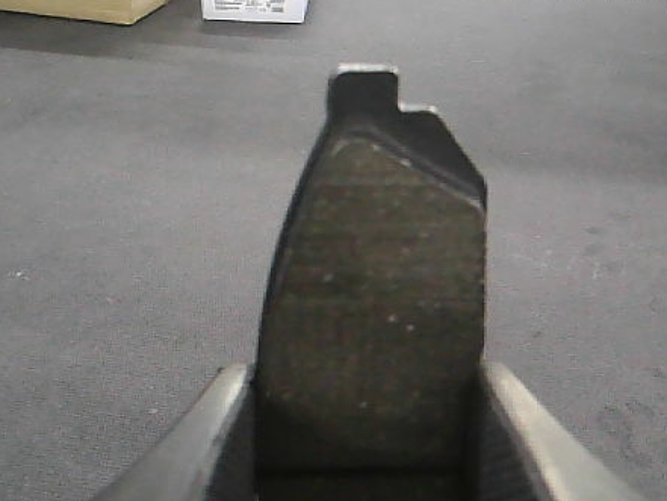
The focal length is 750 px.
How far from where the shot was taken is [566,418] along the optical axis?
0.439 metres

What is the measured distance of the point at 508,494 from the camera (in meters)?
0.091

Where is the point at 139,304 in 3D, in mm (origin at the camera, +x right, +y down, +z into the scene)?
(-133, 37, 523)

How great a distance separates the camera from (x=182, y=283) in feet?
1.779

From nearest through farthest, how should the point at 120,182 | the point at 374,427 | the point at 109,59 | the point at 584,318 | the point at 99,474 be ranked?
1. the point at 374,427
2. the point at 99,474
3. the point at 584,318
4. the point at 120,182
5. the point at 109,59

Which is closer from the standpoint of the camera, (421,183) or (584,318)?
(421,183)

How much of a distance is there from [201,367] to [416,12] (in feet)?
2.447

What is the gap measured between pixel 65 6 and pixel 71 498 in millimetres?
787

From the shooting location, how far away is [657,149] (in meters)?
0.727

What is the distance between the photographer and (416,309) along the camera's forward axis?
110mm

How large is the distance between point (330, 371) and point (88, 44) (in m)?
0.921

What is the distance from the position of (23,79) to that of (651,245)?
0.676m

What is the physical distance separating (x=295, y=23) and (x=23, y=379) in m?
0.689

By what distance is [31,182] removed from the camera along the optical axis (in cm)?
66.0

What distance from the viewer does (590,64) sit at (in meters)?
0.909

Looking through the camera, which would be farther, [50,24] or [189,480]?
[50,24]

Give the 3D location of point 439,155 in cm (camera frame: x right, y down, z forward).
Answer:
(1.6, -1.4, 11.3)

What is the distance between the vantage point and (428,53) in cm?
93.1

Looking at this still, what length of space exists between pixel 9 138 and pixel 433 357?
2.328 ft

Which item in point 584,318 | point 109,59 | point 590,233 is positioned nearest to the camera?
point 584,318

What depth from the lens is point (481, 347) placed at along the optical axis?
11.1 centimetres

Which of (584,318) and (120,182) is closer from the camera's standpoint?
(584,318)

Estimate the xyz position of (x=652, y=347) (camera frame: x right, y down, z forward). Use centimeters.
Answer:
(21.0, 6.4, 49.0)
